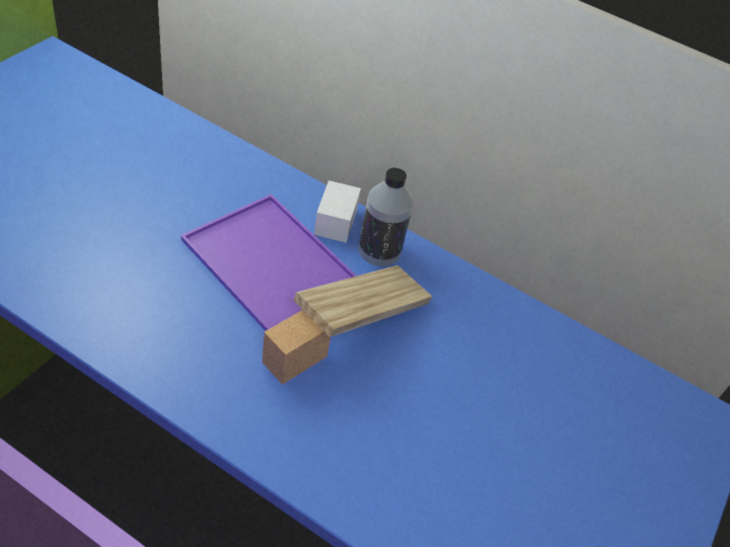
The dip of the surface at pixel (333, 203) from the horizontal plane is 0 deg.
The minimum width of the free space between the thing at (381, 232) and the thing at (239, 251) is 38 mm.
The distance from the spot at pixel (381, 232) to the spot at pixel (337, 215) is 86 mm.
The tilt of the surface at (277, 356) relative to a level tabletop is 90 deg.
